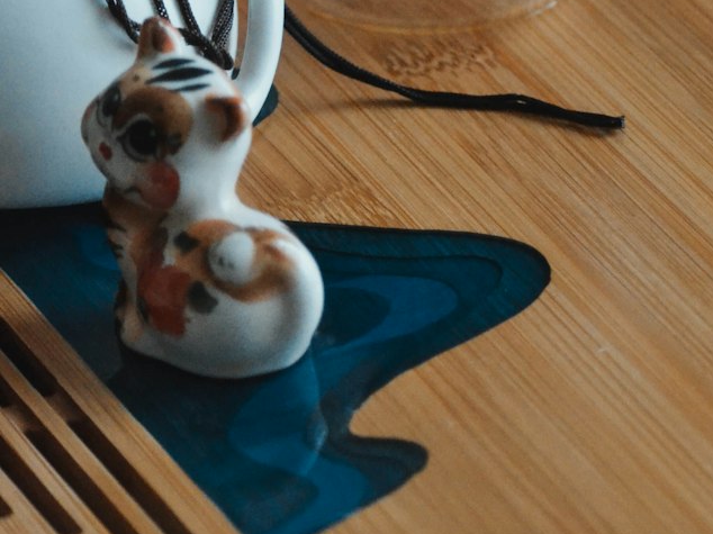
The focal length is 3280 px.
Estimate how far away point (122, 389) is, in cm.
47.0
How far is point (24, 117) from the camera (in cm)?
48.1
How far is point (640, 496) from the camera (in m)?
0.451
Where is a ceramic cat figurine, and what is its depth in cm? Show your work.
Position in the image: (193, 218)
Opposite edges: (143, 25), (244, 376)
Size in the image = √((244 - 143)² + (376 - 25)²) = 365 px
True size ≈ 5.1 cm
Depth = focal length × true size / size in the image = 3280 × 5.1 / 365 = 45.8 cm
